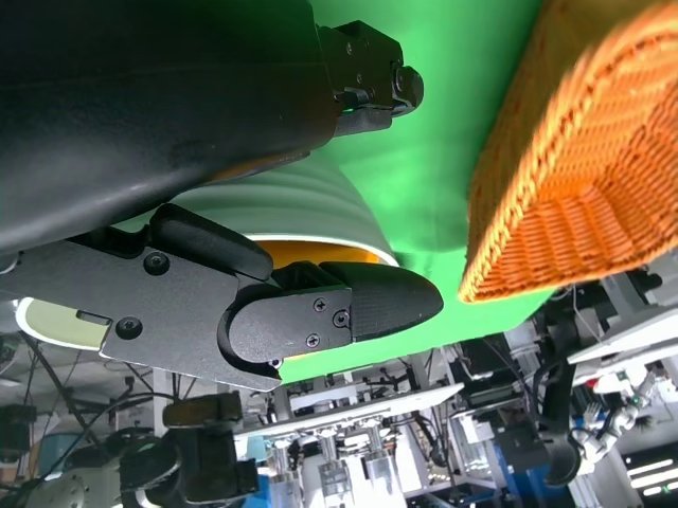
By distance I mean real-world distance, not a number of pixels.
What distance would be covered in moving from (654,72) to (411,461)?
546.8 cm

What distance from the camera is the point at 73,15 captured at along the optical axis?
59 millimetres

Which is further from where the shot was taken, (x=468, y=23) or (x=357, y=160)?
(x=357, y=160)

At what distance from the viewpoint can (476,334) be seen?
0.89 metres

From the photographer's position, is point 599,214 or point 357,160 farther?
point 599,214

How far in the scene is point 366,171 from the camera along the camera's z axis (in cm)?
31.5

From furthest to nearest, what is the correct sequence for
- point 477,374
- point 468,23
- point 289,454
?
point 477,374 → point 289,454 → point 468,23

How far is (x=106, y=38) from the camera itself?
0.06 meters

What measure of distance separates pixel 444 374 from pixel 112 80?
153.23 inches

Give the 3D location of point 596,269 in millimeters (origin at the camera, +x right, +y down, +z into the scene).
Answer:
(241, 14, 395)

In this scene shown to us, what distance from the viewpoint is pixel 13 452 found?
8.031ft

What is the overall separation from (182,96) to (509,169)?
0.24 m

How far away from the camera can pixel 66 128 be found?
0.198 feet

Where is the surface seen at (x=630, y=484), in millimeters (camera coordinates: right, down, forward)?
(3528, 2847, 5069)

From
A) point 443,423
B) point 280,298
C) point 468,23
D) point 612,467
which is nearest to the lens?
point 280,298

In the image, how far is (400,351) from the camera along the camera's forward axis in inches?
34.34

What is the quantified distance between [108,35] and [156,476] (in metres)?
0.37

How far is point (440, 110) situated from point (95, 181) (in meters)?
0.25

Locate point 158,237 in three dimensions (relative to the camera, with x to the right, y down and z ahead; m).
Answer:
(-0.044, -0.004, 0.098)

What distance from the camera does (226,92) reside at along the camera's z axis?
7.9cm

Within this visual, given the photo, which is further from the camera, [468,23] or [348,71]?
[468,23]

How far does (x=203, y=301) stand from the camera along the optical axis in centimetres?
10.3

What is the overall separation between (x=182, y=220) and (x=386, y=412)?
188.8 cm
